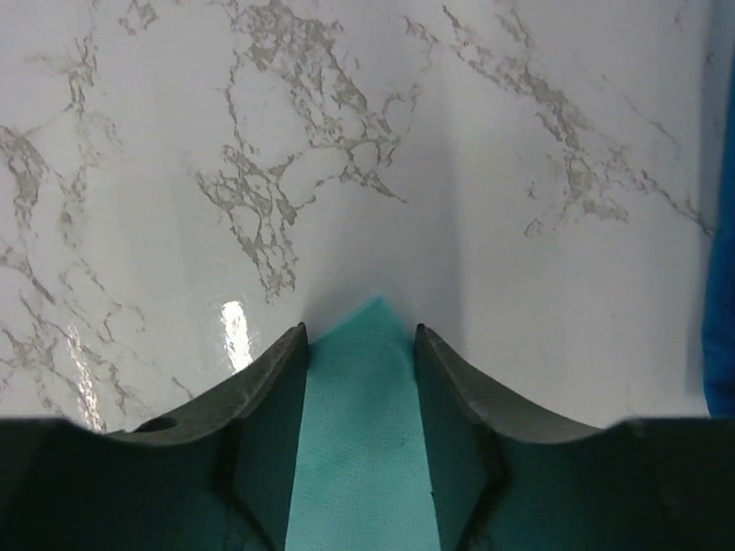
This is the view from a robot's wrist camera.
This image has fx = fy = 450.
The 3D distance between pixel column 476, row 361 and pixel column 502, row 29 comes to 4 in.
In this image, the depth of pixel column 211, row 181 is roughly 6 in.
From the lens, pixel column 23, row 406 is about 6 in away.
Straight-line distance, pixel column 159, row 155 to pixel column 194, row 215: 1 in.
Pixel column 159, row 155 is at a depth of 6 in.
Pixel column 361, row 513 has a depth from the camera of 6 in.
